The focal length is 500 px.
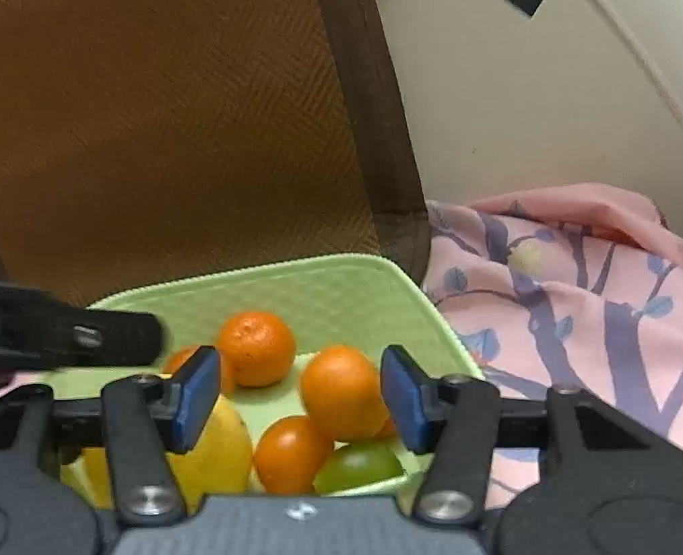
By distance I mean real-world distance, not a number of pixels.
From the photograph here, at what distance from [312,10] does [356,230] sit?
150 millimetres

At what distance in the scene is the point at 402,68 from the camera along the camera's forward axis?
0.316 meters

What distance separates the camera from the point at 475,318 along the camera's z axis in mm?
292

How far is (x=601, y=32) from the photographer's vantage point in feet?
0.996

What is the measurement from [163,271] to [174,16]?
0.183 m

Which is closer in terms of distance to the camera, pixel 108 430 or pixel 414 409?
pixel 108 430

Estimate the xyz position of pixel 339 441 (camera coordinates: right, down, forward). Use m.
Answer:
(0.000, 0.060, 0.177)

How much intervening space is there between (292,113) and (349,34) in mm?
64

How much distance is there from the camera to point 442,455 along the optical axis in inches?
2.90

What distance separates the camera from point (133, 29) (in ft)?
0.935

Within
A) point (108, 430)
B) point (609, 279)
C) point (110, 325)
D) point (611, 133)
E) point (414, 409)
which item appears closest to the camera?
point (108, 430)

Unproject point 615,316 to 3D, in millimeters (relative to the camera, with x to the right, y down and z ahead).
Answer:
(147, 23, 240)

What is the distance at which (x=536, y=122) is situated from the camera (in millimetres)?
334

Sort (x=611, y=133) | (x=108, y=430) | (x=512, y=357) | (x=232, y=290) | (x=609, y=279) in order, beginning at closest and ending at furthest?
(x=108, y=430), (x=512, y=357), (x=232, y=290), (x=609, y=279), (x=611, y=133)

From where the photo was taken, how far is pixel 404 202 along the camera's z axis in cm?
33.8

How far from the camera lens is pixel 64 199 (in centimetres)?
33.8

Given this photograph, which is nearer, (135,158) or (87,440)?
(87,440)

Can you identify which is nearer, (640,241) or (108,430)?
(108,430)

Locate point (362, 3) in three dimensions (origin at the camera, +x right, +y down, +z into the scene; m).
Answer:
(0.016, -0.171, 0.282)

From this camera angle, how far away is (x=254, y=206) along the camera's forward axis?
337 millimetres

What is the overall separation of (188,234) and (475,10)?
0.257 meters

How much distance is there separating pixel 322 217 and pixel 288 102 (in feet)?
0.266

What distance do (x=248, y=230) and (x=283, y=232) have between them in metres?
0.025
